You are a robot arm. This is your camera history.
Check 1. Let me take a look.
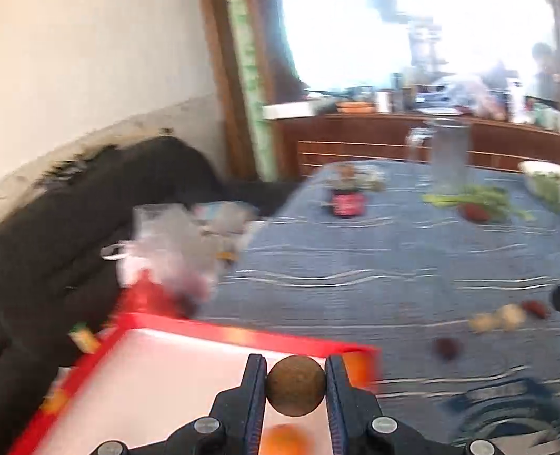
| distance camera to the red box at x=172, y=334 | 31.4 cm. |
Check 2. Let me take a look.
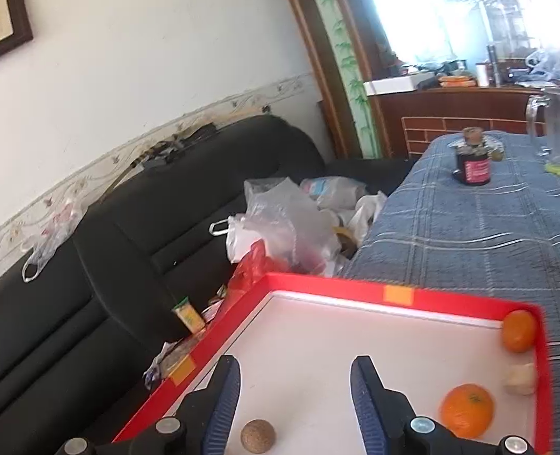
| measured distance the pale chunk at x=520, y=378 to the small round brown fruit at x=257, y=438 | 17.7 cm. |
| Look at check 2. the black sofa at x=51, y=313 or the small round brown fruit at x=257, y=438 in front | The small round brown fruit. |
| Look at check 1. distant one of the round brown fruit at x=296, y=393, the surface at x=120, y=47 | The surface at x=120, y=47. |
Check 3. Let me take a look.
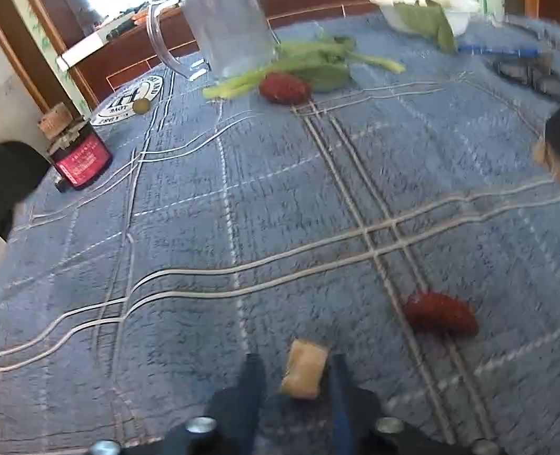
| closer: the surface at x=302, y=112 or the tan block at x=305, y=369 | The tan block at x=305, y=369. |
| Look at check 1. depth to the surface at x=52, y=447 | 18.4 cm. |
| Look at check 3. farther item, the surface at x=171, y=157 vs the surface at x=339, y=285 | The surface at x=171, y=157. |
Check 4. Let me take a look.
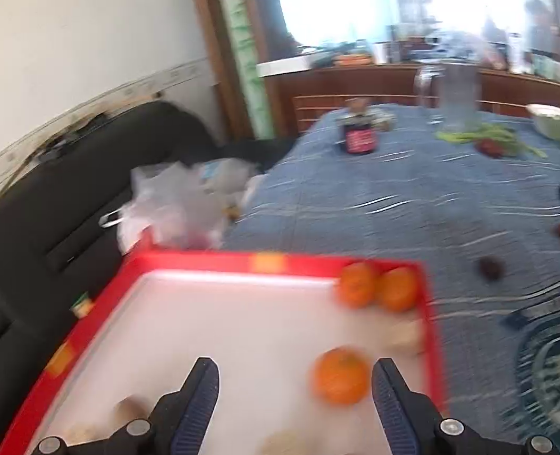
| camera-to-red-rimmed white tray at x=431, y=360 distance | 16.4 cm. |
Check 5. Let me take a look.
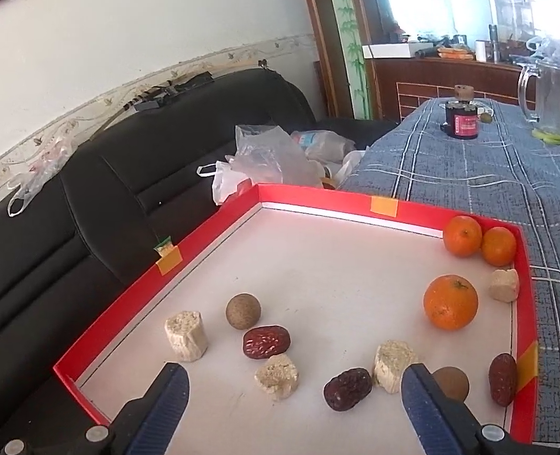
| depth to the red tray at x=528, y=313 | 15.1 cm. |
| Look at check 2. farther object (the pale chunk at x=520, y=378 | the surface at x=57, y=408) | The surface at x=57, y=408. |
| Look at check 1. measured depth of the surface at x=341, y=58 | 131.4 cm. |
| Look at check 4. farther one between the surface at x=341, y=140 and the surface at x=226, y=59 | The surface at x=226, y=59. |
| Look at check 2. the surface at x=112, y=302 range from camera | 82.8 cm. |
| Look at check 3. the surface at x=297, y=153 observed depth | 22.0 cm. |
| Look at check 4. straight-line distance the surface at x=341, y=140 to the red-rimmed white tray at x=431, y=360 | 42.0 cm. |
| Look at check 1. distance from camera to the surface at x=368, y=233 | 47.6 cm. |
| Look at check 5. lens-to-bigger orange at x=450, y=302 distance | 16.6 cm. |
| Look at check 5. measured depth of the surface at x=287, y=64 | 155.6 cm. |
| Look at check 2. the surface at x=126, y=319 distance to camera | 83.2 cm. |
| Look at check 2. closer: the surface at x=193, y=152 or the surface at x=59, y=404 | The surface at x=59, y=404. |
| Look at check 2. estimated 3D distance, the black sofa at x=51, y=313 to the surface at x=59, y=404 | 25.8 cm. |
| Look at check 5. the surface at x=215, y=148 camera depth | 109.3 cm. |
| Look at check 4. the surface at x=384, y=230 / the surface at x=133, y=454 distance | 30.6 cm. |
